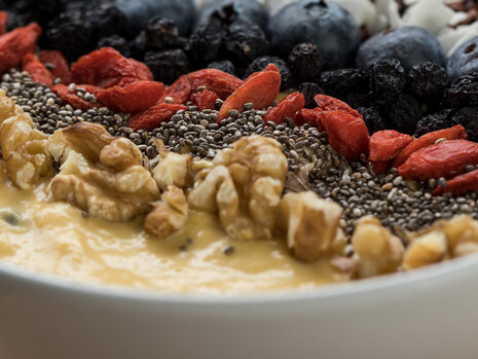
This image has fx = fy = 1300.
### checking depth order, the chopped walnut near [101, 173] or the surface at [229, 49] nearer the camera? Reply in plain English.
In the comparison between the chopped walnut near [101, 173] and the surface at [229, 49], the closer to the camera is the chopped walnut near [101, 173].

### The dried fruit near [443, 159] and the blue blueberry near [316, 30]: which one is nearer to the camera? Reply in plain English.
In the comparison between the dried fruit near [443, 159] and the blue blueberry near [316, 30], the closer to the camera is the dried fruit.

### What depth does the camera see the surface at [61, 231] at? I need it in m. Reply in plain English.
Relative to the camera, the surface at [61, 231] sits at a depth of 0.197 metres.

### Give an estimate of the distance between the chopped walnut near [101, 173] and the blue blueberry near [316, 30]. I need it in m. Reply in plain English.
The actual distance between the chopped walnut near [101, 173] and the blue blueberry near [316, 30] is close to 0.060 metres.

